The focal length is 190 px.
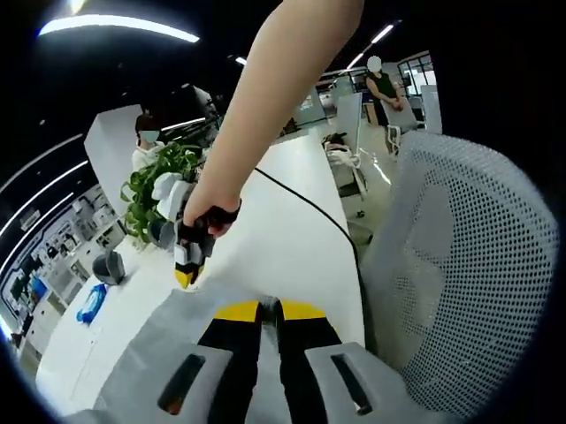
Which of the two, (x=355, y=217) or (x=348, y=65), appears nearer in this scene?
(x=355, y=217)

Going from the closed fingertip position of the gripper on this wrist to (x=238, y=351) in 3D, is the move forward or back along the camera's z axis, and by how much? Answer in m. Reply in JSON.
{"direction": "back", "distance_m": 0.067}

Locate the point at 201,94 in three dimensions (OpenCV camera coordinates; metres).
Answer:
(-0.744, -1.205, 1.479)

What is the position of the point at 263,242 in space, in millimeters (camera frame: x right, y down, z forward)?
(-25, 58, 387)

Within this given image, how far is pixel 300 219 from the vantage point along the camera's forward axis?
1.364ft

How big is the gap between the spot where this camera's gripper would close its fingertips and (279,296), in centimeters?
14.8

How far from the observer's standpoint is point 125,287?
0.402m

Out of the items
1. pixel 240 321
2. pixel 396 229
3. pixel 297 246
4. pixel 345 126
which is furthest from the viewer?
pixel 345 126

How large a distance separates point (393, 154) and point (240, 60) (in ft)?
11.545

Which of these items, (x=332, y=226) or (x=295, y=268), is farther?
(x=332, y=226)

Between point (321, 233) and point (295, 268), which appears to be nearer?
point (295, 268)

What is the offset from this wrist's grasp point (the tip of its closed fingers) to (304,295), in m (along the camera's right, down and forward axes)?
(0.043, 0.062, 0.117)

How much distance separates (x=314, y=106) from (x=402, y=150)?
617.6 cm

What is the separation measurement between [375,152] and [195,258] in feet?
10.927

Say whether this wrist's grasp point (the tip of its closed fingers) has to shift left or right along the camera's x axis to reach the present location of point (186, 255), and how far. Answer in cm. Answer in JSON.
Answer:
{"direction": "left", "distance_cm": 13.3}

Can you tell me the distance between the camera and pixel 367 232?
1329 mm

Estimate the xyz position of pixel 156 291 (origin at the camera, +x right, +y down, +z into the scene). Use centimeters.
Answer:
(-27.7, 18.0, 34.6)

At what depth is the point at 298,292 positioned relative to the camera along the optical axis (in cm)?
24.9

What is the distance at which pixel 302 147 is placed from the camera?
1098 mm

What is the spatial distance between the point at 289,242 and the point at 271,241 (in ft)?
0.137

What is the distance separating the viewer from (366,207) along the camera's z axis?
1.644 metres

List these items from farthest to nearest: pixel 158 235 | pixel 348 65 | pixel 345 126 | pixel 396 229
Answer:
pixel 348 65 → pixel 345 126 → pixel 158 235 → pixel 396 229

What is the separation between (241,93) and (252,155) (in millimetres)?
66

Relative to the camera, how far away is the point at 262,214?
1.641 feet

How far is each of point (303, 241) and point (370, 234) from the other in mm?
1165

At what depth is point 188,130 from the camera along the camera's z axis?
14.072 ft

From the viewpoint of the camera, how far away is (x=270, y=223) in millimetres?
443
